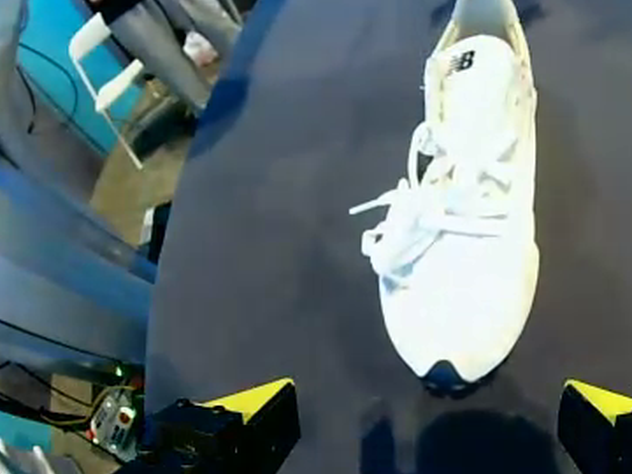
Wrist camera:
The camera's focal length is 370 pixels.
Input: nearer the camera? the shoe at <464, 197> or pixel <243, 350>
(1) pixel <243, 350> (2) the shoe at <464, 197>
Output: (2)
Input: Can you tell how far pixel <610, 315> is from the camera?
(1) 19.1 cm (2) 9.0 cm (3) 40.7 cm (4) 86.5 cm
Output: (1)
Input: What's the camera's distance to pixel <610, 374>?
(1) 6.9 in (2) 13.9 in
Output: (1)
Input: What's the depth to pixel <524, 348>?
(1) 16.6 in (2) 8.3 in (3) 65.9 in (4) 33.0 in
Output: (2)
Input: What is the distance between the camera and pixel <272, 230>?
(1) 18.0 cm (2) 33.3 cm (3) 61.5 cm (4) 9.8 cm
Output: (2)
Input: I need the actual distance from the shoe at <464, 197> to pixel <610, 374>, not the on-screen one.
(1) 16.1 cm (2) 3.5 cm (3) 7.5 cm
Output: (1)
